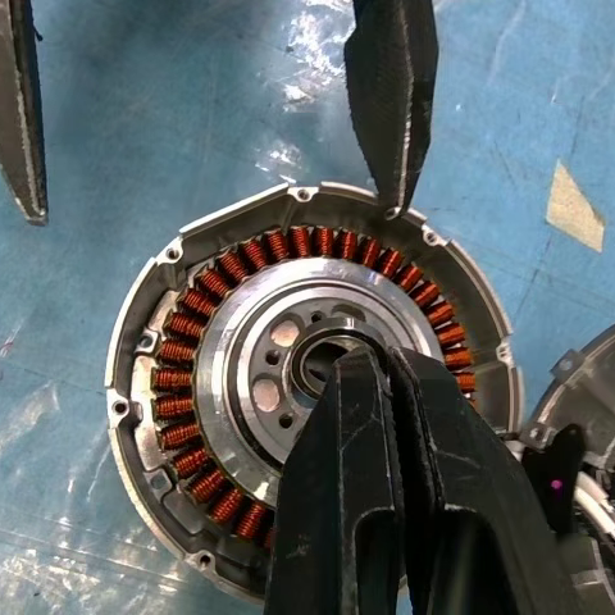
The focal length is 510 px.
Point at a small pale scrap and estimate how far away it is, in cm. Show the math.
Pixel: (572, 214)
Edges: (551, 186), (600, 252)
Span in the image = √((600 - 551)² + (252 - 186)²) = 82 px
Real span ≈ 3.0 cm
Depth = focal length × real span / span in the image = 510 × 3.0 / 82 = 18.7 cm
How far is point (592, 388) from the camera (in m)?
0.106
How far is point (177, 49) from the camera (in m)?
0.161
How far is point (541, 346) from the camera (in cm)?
16.1
